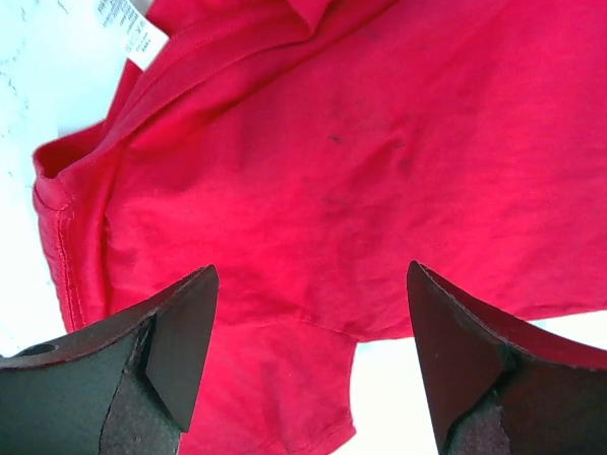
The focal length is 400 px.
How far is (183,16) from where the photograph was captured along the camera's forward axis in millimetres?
219

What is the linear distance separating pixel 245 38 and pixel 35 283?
216 millimetres

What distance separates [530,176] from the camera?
256 mm

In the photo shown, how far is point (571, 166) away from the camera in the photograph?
25.5 centimetres

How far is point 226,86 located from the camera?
0.760ft

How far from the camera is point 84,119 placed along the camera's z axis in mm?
237

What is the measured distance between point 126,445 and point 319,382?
0.250 m

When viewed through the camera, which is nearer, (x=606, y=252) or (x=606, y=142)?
(x=606, y=142)

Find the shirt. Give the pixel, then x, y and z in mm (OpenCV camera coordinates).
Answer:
(390,152), at (55, -47, 247)

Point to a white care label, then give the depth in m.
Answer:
(126, 20), 0.219 m

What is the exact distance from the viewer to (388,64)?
22.8 cm

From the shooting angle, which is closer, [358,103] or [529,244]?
[358,103]

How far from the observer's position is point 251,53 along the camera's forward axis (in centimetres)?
22.4

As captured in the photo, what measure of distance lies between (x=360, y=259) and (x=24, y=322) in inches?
9.52

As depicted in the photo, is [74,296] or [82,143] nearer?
[82,143]

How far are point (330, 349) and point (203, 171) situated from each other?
0.161 m

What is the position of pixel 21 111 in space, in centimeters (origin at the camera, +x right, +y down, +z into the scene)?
(-16.4, -6.8, 23.5)

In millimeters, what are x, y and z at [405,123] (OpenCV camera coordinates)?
(62, -64, 241)

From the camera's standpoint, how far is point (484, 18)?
22.2cm
